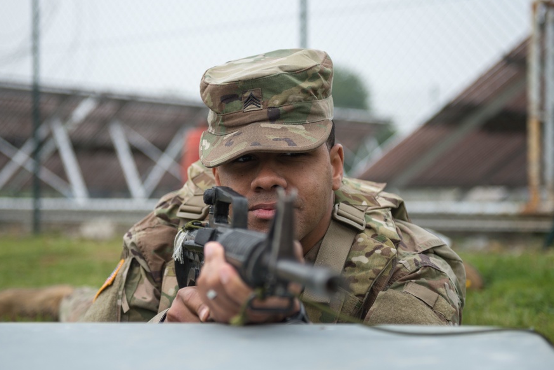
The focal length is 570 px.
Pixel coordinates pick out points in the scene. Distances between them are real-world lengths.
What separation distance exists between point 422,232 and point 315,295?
0.59 metres

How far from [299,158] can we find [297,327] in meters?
0.88

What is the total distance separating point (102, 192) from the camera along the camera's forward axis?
11.2 metres

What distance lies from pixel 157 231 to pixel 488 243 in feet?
15.0

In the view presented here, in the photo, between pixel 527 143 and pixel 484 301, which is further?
pixel 527 143

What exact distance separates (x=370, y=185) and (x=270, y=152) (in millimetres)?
923

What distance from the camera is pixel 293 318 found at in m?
1.28

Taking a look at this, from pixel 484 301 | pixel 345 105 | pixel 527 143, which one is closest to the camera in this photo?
pixel 484 301

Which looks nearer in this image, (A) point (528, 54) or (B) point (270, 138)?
(B) point (270, 138)

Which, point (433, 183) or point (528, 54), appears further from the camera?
point (433, 183)

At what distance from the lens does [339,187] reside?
2.33 m

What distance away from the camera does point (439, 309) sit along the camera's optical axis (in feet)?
6.05

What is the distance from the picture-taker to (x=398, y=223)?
2408 mm

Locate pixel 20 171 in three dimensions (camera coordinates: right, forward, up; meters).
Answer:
(-4.36, 9.71, 0.22)

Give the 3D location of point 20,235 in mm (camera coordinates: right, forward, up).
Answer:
(-3669, 8162, -722)

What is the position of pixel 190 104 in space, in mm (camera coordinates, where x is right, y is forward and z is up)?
(-1482, 9773, 1369)

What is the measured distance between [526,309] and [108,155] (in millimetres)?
8950

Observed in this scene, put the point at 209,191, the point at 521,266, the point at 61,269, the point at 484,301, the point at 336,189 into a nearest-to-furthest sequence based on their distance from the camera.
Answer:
the point at 209,191, the point at 336,189, the point at 484,301, the point at 521,266, the point at 61,269

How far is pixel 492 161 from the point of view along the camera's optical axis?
807 cm

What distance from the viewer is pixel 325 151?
1.99 meters

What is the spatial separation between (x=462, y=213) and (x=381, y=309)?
15.2 feet

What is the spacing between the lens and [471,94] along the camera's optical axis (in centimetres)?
618

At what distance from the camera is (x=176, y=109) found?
9.80m
